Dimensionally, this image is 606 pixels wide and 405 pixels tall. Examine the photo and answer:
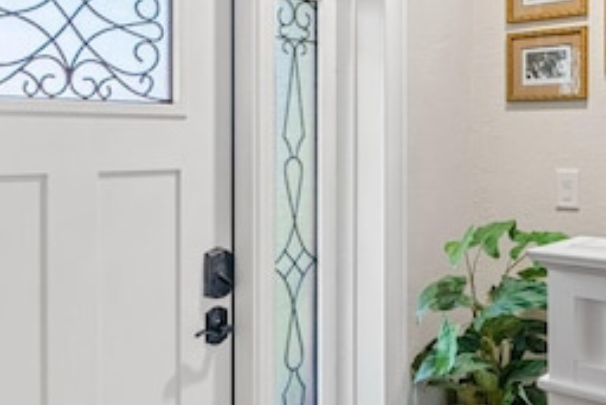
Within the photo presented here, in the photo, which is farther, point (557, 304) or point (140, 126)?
point (140, 126)

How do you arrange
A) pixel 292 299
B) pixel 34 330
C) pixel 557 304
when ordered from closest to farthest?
1. pixel 557 304
2. pixel 34 330
3. pixel 292 299

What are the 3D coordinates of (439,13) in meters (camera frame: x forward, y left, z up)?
(2.32, -0.45, 0.62)

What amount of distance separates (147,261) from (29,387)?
36 centimetres

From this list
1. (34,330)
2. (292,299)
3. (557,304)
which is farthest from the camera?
(292,299)

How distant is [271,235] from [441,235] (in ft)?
2.32

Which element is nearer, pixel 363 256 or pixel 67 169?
pixel 67 169

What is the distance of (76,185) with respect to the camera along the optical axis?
165cm

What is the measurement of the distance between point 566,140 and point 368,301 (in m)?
0.83

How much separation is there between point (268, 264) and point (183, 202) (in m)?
0.27

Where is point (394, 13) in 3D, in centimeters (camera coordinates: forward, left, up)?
(210, -27, 56)

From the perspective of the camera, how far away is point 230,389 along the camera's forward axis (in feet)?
6.47

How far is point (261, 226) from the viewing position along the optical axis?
6.19 feet

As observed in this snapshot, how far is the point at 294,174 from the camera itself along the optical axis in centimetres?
211

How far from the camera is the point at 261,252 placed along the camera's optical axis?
6.20 feet

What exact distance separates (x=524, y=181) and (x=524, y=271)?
1.14 ft

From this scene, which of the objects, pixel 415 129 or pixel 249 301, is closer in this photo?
pixel 249 301

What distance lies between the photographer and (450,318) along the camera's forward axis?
2.40 metres

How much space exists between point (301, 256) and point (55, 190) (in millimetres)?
777

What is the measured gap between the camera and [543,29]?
2.30 metres

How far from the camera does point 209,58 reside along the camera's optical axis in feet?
6.06

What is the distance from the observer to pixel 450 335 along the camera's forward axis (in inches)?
81.7

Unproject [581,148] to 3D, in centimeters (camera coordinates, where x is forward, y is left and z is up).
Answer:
(226, -89, 18)
